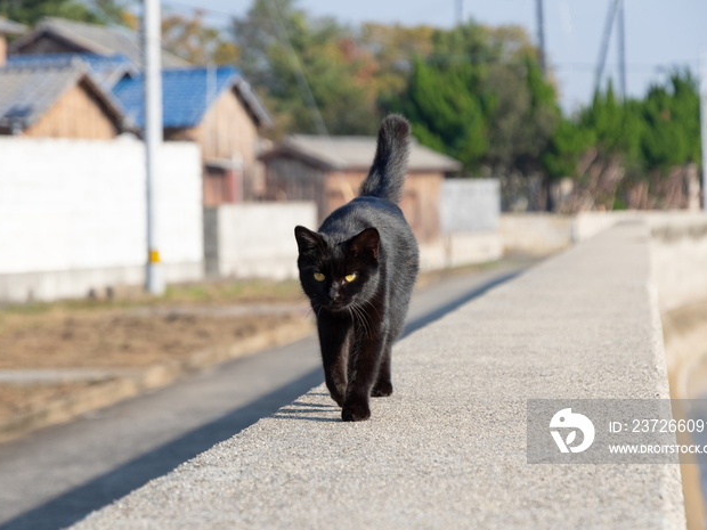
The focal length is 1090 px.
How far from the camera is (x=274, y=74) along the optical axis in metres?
63.6

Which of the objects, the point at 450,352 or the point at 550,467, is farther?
the point at 450,352

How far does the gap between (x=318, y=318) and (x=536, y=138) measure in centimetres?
4526

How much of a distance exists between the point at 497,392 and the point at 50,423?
553 cm

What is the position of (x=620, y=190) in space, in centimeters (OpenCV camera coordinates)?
(1454, -403, 5909)

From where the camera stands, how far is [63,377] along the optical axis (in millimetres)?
11255

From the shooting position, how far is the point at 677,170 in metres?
60.2

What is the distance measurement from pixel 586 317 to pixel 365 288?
400 centimetres

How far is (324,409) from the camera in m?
5.13

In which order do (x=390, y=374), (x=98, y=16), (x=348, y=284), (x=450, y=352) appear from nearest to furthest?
(x=348, y=284) → (x=390, y=374) → (x=450, y=352) → (x=98, y=16)

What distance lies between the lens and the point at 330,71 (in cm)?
5602

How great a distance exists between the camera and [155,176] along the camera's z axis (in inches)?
786

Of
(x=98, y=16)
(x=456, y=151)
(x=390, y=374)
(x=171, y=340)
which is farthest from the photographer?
(x=98, y=16)

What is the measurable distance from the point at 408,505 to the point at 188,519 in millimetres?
680

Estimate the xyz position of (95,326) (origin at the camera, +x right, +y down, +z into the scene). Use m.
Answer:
(-3.71, 0.89, 15.58)

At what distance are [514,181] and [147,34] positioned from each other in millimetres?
34291

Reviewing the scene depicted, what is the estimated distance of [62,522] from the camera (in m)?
6.49

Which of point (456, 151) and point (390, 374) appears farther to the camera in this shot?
point (456, 151)

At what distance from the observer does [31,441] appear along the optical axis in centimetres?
891

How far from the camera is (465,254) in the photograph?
40.7 meters

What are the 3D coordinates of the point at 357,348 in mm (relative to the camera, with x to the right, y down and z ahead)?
(18, 369, 4805)

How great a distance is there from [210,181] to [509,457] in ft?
106

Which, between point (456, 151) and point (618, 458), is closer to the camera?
point (618, 458)
